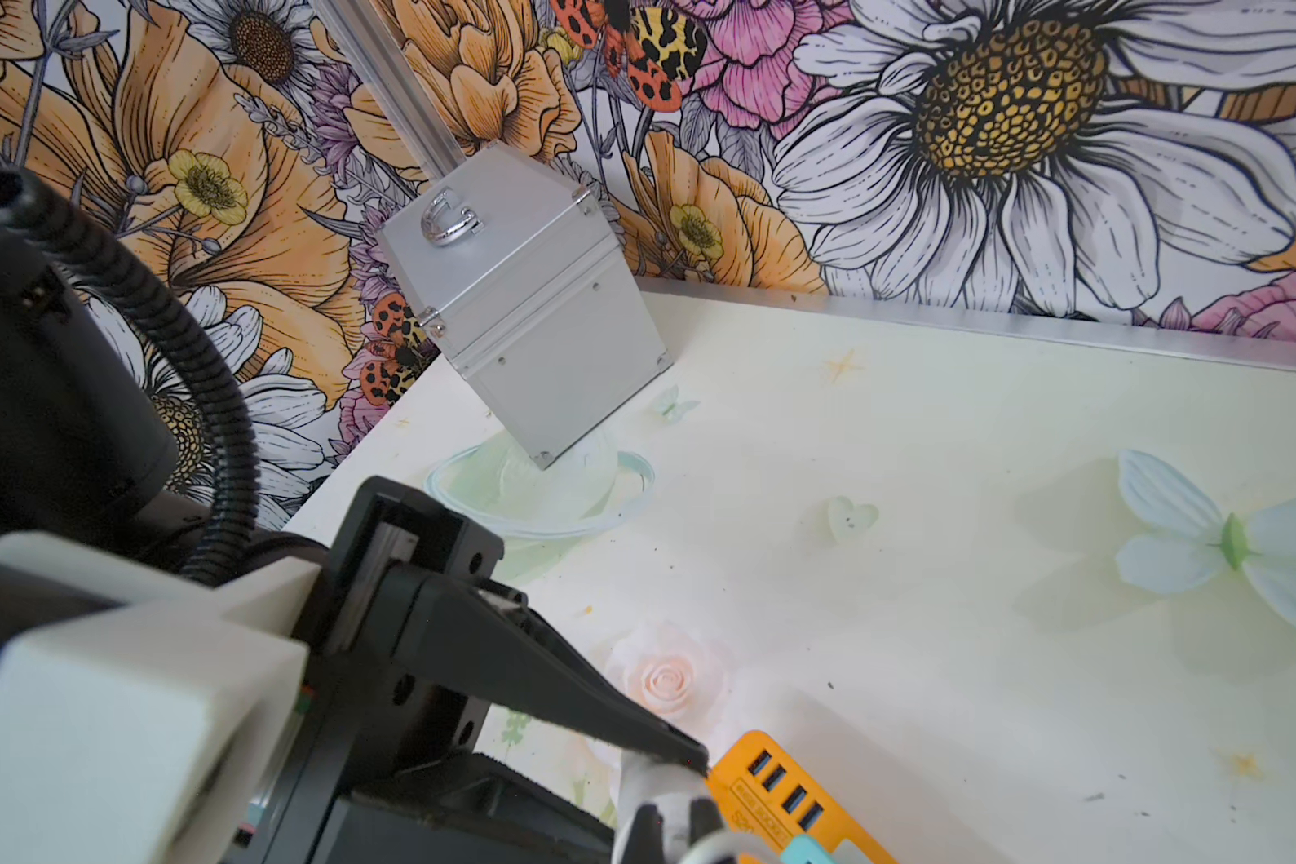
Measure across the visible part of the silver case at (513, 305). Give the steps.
Physical size ≈ 15.5 cm
Opposite edges: (448, 359), (609, 228)
Size in the image = √((609 - 448)² + (359 - 228)²) = 208 px
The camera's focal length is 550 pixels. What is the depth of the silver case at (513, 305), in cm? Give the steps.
Distance = focal length × physical size / size in the image = 550 × 15.5 / 208 = 41.0 cm
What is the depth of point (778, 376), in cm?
46.4
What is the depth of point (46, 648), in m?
0.055
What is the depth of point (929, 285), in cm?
45.6
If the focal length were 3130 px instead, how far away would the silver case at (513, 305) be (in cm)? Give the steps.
Distance = focal length × physical size / size in the image = 3130 × 15.5 / 208 = 233.2 cm
